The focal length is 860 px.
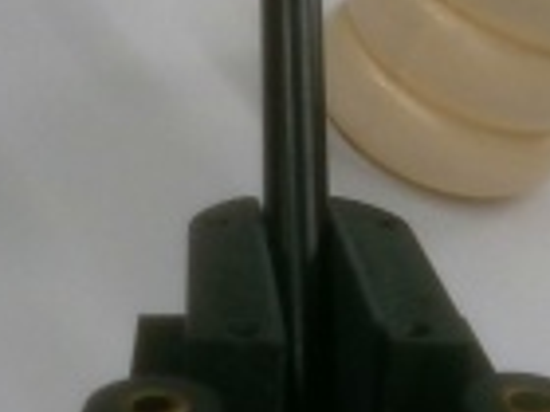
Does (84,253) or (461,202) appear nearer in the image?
(84,253)

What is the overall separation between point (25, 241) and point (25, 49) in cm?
8.5

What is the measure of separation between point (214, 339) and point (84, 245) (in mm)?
170

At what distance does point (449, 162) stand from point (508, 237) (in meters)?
0.037

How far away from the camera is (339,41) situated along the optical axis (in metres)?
0.304

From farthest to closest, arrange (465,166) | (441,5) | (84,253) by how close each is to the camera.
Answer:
(465,166)
(441,5)
(84,253)

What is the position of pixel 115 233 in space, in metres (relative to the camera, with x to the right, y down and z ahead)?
(-0.046, 0.008, 0.244)

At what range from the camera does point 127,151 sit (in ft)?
0.884

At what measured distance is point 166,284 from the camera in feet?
0.780

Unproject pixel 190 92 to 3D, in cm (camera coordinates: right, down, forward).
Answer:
(-3.0, -4.0, 30.2)

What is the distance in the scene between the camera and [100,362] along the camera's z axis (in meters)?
0.213

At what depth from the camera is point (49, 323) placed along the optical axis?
0.215 m

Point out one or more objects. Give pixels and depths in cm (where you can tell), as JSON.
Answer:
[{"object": "holder", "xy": [508, 37], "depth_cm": 26.4}, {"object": "handle", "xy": [284, 37]}]

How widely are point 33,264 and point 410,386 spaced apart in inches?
6.74

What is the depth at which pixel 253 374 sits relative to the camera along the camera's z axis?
0.074 m

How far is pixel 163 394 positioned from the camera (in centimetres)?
6.8

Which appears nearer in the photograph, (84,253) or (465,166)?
(84,253)

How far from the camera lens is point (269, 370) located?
7.4cm
